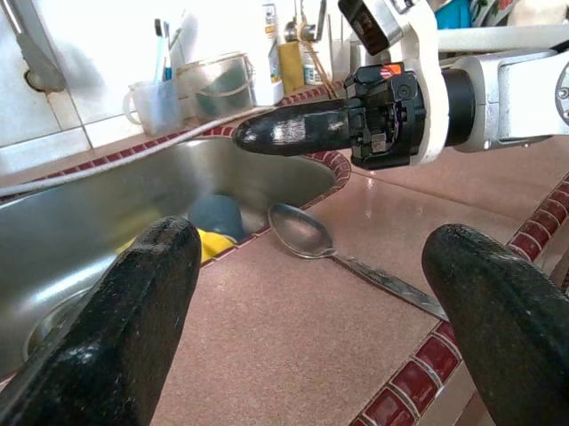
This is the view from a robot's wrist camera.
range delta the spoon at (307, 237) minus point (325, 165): -150 mm.
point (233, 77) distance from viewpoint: 562 mm.
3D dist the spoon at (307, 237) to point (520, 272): 198 mm.
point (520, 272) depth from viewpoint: 73 mm.
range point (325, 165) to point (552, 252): 233 mm.
